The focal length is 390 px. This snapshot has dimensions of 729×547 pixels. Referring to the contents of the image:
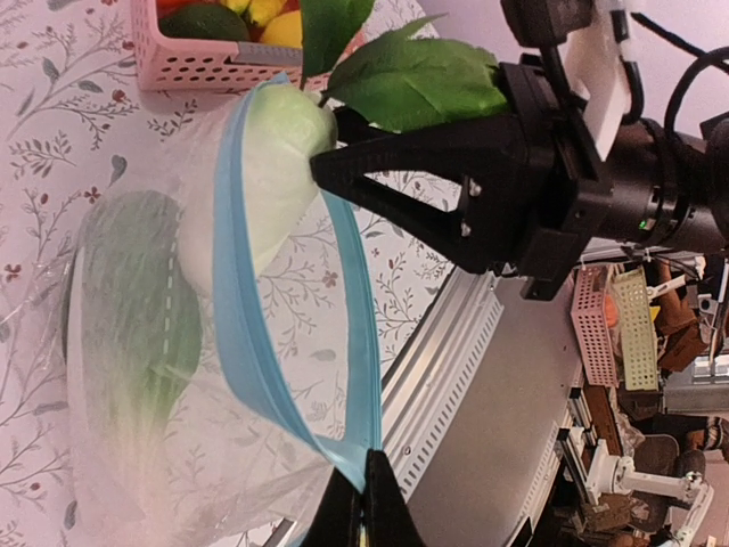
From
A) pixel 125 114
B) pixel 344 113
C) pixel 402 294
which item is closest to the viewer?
pixel 344 113

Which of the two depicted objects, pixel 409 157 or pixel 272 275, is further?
pixel 272 275

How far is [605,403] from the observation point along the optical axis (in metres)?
1.218

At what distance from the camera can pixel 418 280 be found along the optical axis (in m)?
0.460

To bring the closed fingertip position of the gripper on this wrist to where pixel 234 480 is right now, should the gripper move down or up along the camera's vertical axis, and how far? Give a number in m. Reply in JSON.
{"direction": "down", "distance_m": 0.121}

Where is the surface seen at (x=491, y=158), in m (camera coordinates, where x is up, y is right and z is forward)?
(0.035, 0.041, 0.115)

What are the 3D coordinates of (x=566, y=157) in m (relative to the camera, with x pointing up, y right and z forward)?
(0.036, 0.068, 0.112)

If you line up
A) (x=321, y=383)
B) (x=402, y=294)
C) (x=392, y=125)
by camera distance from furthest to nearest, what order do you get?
(x=402, y=294)
(x=321, y=383)
(x=392, y=125)

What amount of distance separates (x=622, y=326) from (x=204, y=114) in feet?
3.013

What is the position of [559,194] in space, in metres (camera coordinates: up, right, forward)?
(0.024, 0.065, 0.114)

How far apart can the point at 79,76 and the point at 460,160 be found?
0.306 m

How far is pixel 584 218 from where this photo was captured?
109mm

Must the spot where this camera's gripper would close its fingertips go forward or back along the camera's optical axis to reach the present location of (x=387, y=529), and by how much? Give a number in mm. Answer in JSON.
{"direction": "back", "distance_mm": 34}

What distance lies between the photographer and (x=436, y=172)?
13.0cm

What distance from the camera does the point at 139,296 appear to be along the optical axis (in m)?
0.217

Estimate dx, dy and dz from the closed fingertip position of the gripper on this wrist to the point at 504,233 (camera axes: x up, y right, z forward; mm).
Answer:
(65, 52, 43)

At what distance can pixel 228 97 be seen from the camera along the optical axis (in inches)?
12.66

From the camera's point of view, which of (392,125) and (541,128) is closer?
(541,128)

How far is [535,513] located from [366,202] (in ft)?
2.597

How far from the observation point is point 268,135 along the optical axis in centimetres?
14.4

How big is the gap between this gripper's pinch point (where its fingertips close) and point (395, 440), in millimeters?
344

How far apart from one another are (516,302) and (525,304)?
38 mm

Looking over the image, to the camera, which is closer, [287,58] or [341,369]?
[287,58]

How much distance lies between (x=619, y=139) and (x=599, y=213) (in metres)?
0.047

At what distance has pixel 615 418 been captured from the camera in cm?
117.5

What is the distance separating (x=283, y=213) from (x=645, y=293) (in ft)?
2.928

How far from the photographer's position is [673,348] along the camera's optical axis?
11.073ft
